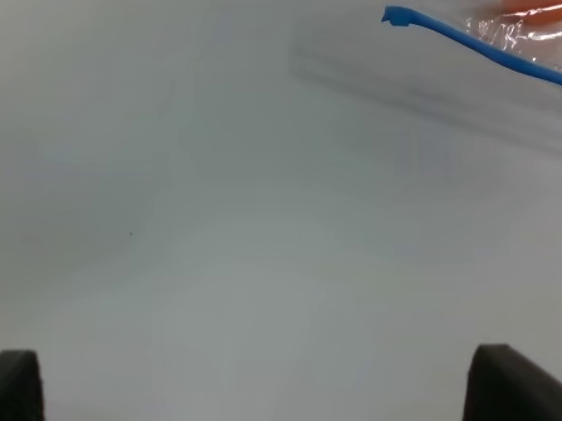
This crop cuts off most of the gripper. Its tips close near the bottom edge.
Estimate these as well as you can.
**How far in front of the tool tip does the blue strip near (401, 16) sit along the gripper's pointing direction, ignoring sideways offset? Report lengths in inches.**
About 14.1 inches.

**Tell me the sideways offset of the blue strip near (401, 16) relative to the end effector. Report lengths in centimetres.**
Roughly 9.4 centimetres right for the blue strip near (401, 16).

